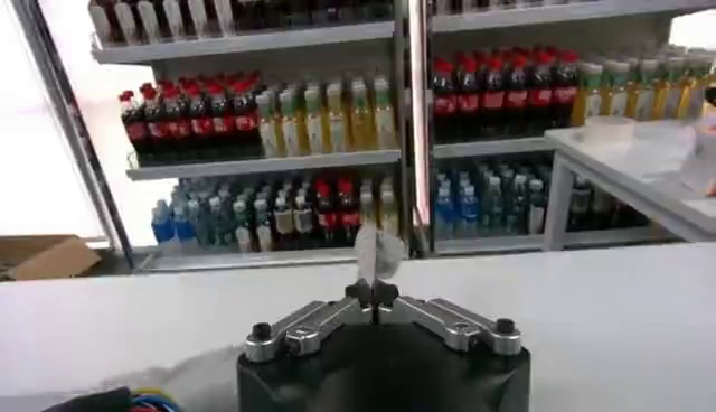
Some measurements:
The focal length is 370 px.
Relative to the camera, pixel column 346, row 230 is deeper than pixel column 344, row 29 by 0.24 meters.
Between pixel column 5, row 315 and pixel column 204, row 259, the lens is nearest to pixel column 5, row 315.
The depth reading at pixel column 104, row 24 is 1.07 meters.
